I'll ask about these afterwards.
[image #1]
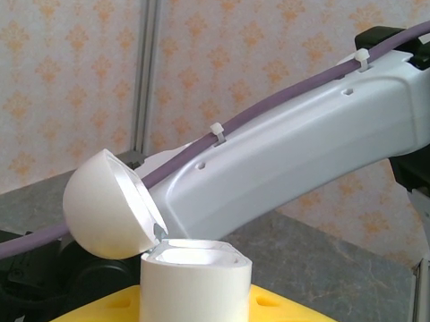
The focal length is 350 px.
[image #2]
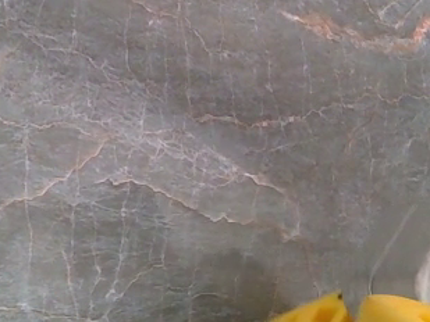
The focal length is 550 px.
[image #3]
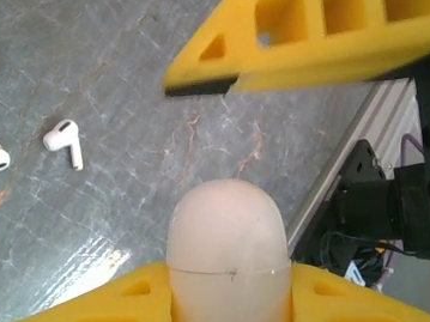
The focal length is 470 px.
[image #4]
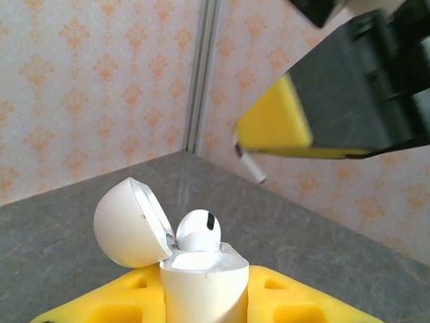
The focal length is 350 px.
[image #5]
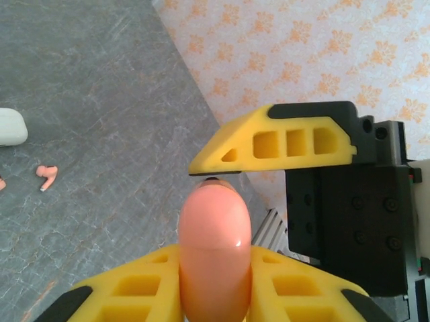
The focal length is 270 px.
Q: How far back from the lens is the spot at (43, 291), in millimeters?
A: 274 mm.
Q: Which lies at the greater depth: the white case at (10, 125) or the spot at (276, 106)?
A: The white case at (10, 125).
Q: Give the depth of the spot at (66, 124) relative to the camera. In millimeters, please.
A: 370 mm.
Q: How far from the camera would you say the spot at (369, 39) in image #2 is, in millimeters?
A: 293 mm.
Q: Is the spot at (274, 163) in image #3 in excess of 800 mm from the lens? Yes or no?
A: No.
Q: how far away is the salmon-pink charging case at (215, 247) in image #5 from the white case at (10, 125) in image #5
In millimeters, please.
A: 328 mm.
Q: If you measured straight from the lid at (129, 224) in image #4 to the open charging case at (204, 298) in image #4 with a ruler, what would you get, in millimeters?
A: 22 mm.
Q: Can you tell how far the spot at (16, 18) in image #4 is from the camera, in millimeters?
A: 525 mm.
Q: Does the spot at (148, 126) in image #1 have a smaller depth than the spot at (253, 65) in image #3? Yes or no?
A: No.
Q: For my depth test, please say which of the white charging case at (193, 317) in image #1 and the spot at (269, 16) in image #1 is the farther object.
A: The spot at (269, 16) in image #1.
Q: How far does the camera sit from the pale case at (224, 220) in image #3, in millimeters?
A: 77 mm.
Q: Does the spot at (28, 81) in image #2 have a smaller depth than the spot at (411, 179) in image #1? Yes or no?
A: Yes.
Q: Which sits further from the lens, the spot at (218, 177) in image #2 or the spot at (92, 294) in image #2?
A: The spot at (218, 177) in image #2.
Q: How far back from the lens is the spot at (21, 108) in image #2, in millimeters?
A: 190 mm.
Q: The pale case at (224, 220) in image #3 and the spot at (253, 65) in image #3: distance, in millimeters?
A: 34 mm.
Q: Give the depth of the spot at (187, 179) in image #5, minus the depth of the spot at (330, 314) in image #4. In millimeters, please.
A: 463 mm.
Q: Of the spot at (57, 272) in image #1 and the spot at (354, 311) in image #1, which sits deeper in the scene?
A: The spot at (354, 311) in image #1.
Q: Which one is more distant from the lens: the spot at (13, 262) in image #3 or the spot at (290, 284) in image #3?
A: The spot at (13, 262) in image #3.
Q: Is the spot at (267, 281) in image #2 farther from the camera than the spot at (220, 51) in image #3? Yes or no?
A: Yes.
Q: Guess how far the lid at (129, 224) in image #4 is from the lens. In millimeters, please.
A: 74 mm.
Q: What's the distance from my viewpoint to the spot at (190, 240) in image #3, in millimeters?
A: 78 mm.
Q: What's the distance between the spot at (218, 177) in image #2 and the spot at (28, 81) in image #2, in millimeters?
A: 91 mm.
